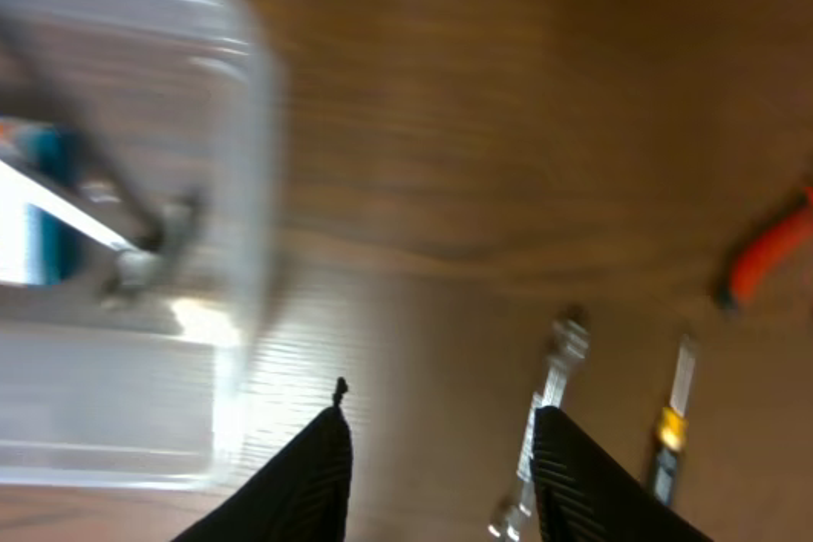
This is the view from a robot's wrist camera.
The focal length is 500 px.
Sharing only one half of the picture, left or right, which half would mostly show the screwdriver @ column 669, row 435? right
On which side should I place a label so it stays clear of the screwdriver @ column 669, row 435, right or left? left
